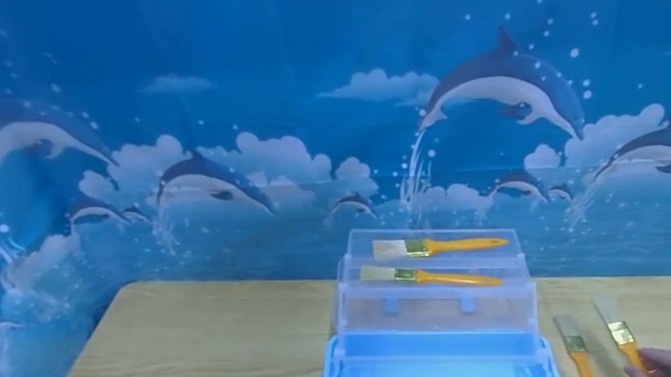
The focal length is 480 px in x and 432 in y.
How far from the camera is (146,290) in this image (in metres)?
0.769

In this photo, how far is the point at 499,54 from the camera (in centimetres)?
52.2

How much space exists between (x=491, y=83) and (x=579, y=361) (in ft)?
1.348

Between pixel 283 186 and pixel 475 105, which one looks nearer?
pixel 475 105

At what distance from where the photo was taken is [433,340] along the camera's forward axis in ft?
2.054

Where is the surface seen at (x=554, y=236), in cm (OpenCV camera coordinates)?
(32.2, 7.6, 66.4)

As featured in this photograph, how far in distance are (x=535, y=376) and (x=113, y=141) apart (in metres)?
0.632

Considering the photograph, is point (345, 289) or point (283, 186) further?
point (283, 186)

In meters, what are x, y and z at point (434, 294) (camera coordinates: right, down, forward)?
(0.146, 0.173, 0.680)

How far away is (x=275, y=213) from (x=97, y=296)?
316 millimetres

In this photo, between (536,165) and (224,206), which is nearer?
(536,165)

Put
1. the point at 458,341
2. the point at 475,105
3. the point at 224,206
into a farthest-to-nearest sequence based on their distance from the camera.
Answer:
1. the point at 224,206
2. the point at 458,341
3. the point at 475,105

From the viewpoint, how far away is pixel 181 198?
0.682m

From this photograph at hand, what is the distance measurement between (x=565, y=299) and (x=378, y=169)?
0.365 metres

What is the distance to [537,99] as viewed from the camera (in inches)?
21.52

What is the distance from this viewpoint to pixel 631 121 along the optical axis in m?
0.547

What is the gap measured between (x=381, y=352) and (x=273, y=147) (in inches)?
12.86

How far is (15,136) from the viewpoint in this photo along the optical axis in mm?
597

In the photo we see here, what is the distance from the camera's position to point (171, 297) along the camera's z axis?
0.746 meters

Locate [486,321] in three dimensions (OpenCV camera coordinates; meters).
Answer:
(0.213, 0.208, 0.638)

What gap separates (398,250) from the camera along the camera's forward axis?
643mm

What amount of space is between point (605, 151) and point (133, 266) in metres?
0.711

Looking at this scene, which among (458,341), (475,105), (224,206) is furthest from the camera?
(224,206)
